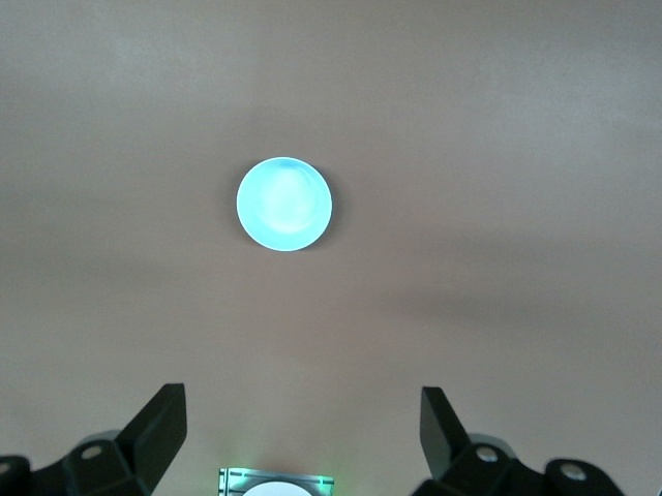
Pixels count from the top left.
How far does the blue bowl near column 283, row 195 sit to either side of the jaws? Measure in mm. Looks like 53 millimeters left.
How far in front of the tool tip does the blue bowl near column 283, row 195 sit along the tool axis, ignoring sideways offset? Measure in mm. The blue bowl near column 283, row 195 is 390 millimeters ahead.
